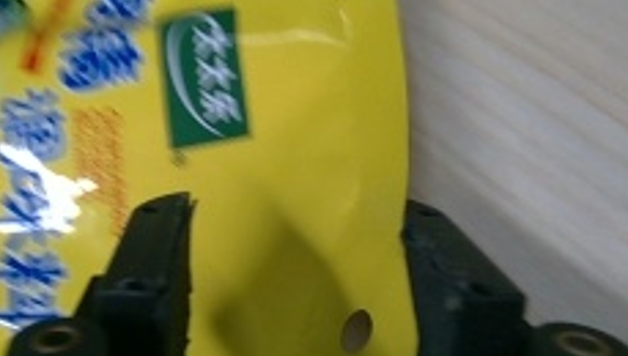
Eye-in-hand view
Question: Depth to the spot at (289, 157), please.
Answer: The spot at (289, 157) sits about 107 mm away.

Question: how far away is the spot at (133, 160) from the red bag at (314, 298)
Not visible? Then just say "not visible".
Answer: not visible

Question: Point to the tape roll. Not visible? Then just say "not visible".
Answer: not visible

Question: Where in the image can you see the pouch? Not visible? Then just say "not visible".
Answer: (248, 143)

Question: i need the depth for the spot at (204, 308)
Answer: It's 104 mm away.

